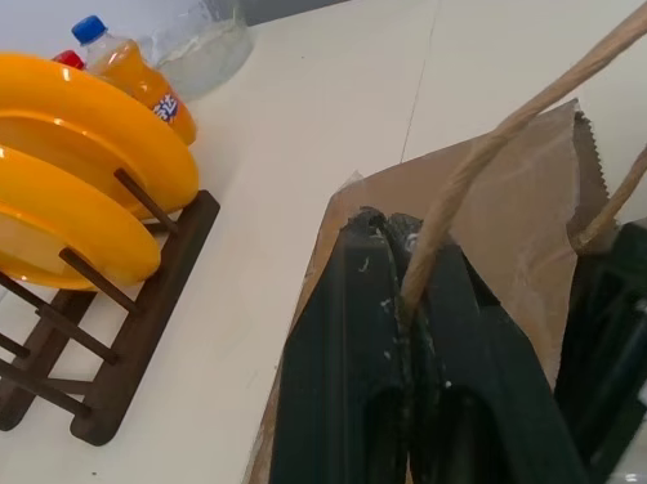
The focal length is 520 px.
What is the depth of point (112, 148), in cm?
36.5
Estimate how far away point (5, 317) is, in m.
0.471
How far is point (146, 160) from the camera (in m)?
0.380
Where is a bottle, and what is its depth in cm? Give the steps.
Position in the image: (112, 57)
Opposite edges: (72, 27), (189, 114)
Size in the image = √((189 − 72)² + (114 − 27)²) = 146 px
Physical size ≈ 14.2 cm
Depth = focal length × physical size / size in the image = 520 × 14.2 / 146 = 50.6 cm
